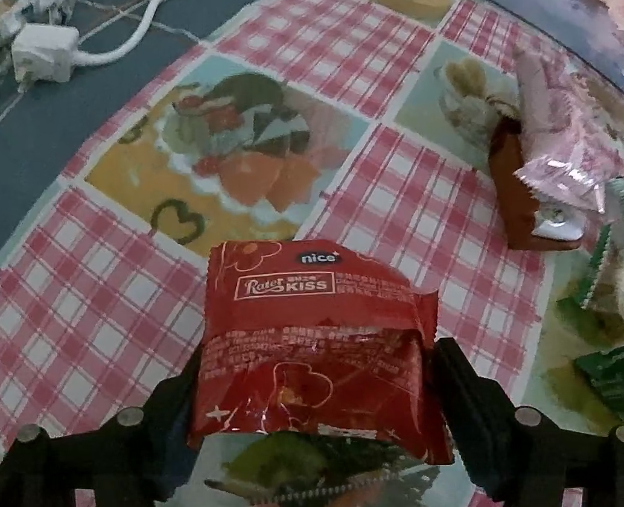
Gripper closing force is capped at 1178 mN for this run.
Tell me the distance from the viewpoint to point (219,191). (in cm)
approximately 17.1 centimetres
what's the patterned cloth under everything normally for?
covering and protecting a table
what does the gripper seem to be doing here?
picking up or placing a packet
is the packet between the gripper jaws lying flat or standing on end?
It looks like it's lying flat on the patterned cloth.
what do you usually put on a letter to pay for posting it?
a postage stamp
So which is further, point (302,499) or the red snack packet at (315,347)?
point (302,499)
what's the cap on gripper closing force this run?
1178 mN
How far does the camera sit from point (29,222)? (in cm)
approximately 15.2 centimetres
